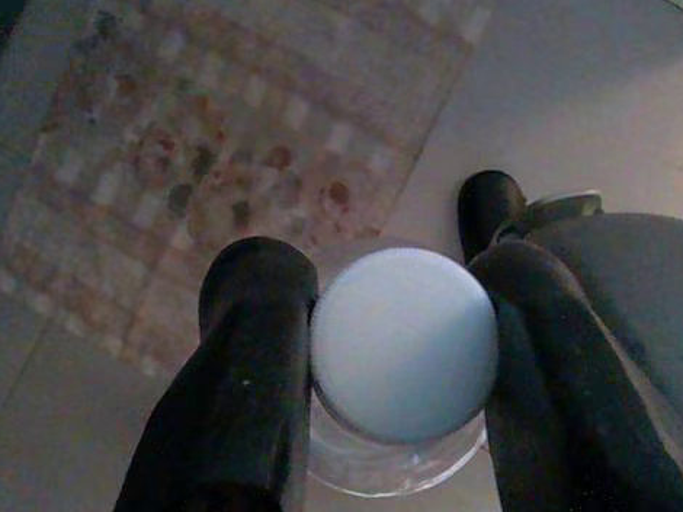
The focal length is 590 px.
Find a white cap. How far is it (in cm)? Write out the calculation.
Position in the image: (404, 325)
Opposite edges: (403, 249), (403, 442)
Size in pixels = 442 - 249 = 193 px
Actual size ≈ 2.6 cm
Depth = focal length · actual size / size in pixels = 590 · 2.6 / 193 = 7.9 cm
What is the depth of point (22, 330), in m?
0.704
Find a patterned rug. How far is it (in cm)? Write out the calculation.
Position in the image: (269, 58)
Opposite edges: (88, 26), (406, 175)
Size in pixels = √((406 - 88)² + (175 - 26)²) = 351 px
Actual size ≈ 38.6 cm
Depth = focal length · actual size / size in pixels = 590 · 38.6 / 351 = 64.9 cm
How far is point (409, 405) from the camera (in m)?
0.080
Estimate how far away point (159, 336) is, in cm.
68.4
